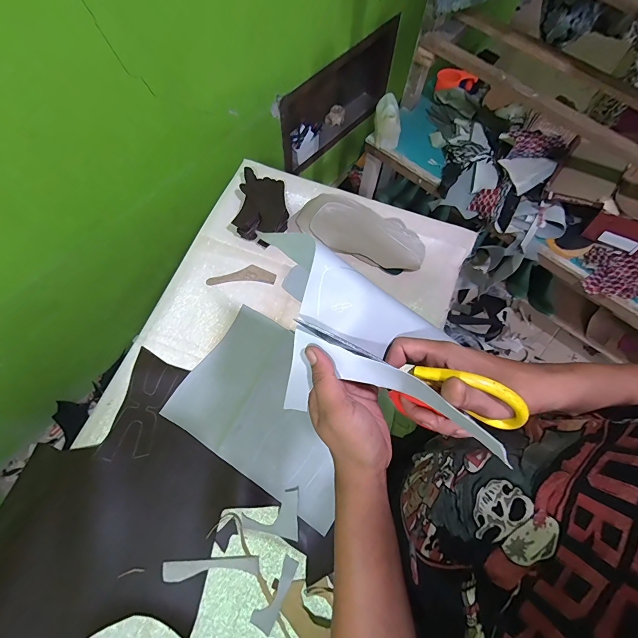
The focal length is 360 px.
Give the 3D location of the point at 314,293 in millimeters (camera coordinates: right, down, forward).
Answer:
(-4, -24, 328)

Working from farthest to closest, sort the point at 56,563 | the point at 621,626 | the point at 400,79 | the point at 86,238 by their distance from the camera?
the point at 400,79, the point at 86,238, the point at 56,563, the point at 621,626

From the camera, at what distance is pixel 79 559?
585 millimetres

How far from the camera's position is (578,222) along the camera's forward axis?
98.8 cm

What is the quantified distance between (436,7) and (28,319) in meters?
1.312

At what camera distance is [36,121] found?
732 millimetres

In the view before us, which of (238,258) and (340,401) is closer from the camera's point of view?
(340,401)

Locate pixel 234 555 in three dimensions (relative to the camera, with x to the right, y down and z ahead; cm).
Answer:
(-14.6, 40.6, 61.0)

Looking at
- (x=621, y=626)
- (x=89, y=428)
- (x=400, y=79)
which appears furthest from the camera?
(x=400, y=79)

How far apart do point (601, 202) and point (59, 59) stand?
1.232 m

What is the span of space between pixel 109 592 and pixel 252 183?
814 mm

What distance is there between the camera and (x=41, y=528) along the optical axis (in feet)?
1.944

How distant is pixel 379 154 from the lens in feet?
3.577

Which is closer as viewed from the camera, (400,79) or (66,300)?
(66,300)

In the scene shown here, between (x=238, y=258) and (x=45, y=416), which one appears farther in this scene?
(x=45, y=416)

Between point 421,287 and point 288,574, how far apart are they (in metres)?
0.613

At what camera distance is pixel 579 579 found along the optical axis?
204 mm

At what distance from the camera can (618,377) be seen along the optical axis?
1.037 ft

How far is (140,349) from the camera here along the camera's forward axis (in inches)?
28.59

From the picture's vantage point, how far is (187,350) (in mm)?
736

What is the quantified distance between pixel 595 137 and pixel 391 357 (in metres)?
0.832

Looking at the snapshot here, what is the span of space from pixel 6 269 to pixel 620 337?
1.816 m

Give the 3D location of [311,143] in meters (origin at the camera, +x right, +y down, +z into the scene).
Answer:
(-0.028, -0.691, 1.398)
